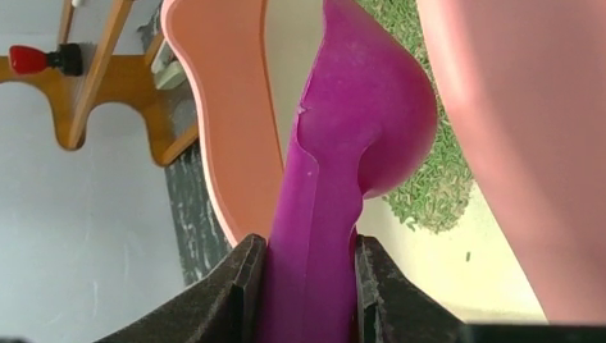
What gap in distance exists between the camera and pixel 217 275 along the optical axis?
113mm

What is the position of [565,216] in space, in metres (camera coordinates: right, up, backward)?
(0.078, -0.014, -0.160)

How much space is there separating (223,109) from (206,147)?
3.1 centimetres

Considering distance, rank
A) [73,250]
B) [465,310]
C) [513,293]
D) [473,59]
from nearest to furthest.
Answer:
[473,59], [513,293], [465,310], [73,250]

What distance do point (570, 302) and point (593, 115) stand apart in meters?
0.059

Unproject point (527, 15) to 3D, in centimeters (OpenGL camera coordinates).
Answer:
(6.9, 4.8, -16.7)

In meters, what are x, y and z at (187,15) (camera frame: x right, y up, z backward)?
(-0.070, 0.096, -0.348)

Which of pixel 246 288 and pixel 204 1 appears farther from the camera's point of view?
pixel 204 1

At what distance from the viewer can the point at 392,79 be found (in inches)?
6.88

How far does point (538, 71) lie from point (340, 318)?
0.101m

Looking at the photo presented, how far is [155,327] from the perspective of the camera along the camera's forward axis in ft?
0.282

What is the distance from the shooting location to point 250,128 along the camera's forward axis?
39.0 cm

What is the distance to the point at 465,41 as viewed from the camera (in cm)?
16.0

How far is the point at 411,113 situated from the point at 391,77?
0.013m

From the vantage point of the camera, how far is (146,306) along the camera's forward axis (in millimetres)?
1002

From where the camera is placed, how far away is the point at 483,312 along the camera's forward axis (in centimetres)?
35.7

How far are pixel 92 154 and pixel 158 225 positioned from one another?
0.560 feet

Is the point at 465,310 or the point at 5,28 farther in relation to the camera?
the point at 5,28

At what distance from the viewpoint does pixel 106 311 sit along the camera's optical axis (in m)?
0.972

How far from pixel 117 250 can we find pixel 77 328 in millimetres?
143

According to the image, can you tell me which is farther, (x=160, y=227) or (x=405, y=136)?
(x=160, y=227)

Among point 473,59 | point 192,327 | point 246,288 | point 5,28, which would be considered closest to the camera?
point 192,327

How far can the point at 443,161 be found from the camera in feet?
1.206
